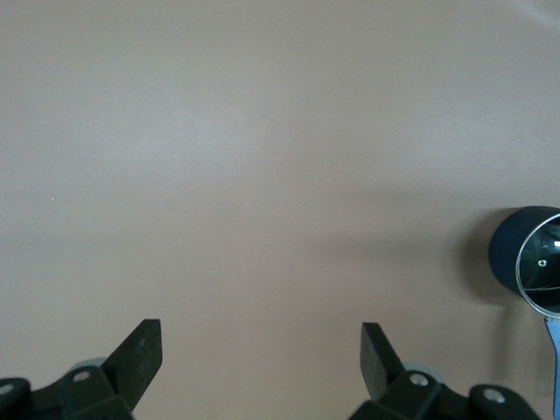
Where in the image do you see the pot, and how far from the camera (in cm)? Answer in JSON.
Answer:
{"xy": [529, 259], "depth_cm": 57.0}

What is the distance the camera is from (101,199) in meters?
0.607

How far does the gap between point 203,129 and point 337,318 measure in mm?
414

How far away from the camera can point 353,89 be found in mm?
565

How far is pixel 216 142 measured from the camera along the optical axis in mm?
585

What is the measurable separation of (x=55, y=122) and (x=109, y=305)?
344 millimetres

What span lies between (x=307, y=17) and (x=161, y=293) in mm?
545

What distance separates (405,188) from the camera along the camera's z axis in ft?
1.916

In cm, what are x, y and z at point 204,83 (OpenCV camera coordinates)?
(-13.3, -22.0, 57.2)

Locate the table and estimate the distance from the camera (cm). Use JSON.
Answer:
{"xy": [261, 351], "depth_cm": 63.4}

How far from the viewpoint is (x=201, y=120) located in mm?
581

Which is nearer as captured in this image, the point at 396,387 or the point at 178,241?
the point at 396,387

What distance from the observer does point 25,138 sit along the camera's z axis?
0.596 metres

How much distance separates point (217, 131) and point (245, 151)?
5.9 cm

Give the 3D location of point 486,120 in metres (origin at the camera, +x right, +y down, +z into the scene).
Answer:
(0.342, -0.157, 0.564)

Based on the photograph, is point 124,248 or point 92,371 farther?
point 124,248

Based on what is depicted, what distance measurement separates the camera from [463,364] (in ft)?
2.042

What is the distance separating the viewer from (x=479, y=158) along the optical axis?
572 mm

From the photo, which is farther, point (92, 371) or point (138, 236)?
point (138, 236)
